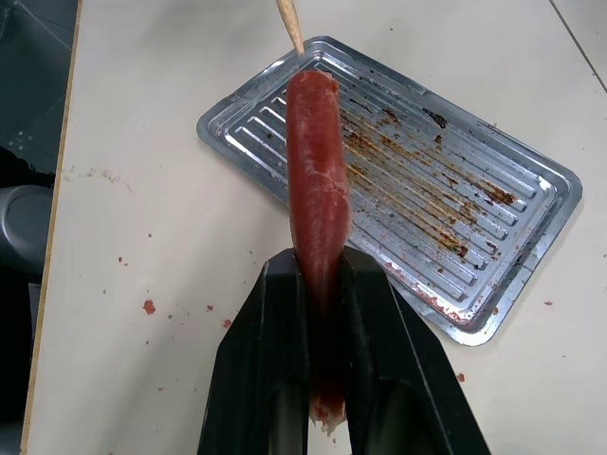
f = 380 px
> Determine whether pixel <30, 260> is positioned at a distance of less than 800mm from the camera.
Yes.
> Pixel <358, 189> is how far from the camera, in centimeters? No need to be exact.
24cm.
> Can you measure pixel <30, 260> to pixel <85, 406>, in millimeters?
228mm.
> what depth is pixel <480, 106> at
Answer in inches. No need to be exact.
11in.
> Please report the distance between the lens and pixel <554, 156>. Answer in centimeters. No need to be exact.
25cm.
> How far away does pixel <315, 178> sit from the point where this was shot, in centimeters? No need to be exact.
9cm.
